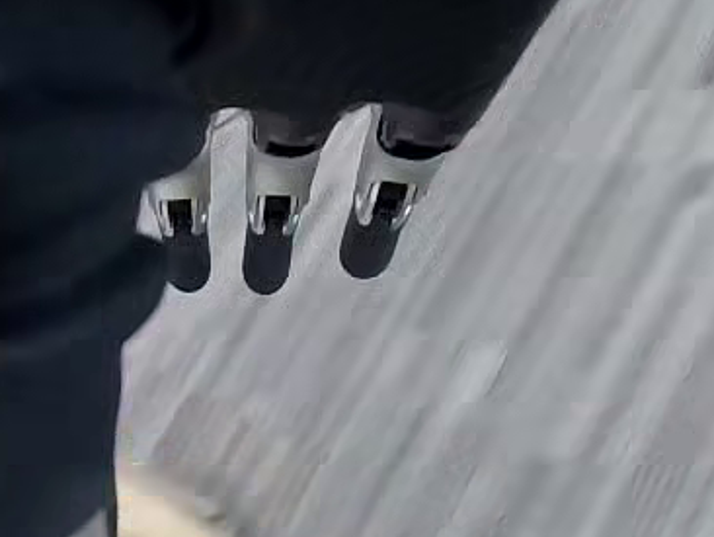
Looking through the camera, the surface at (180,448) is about 85.2 centimetres away.
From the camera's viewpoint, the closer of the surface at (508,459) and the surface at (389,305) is the surface at (508,459).
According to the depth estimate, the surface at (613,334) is 67.3 centimetres from the camera.
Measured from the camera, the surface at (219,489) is 77.8 centimetres away.
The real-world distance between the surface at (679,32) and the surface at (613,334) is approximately 41.5 centimetres.
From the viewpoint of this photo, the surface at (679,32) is 84.9 centimetres away.
